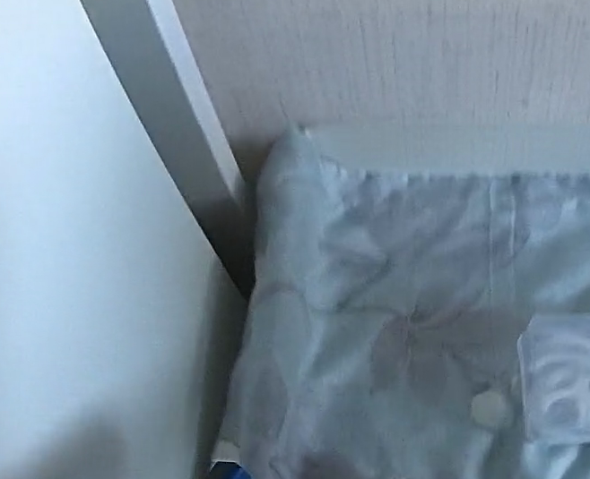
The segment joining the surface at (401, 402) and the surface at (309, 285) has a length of 8.2cm.
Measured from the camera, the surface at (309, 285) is 30.2cm away.
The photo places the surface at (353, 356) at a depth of 28.0cm.
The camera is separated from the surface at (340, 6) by 22.2cm.
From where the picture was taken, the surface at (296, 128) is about 28.3cm away.
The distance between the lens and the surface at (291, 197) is 30.4cm.
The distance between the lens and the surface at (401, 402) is 26.0cm.
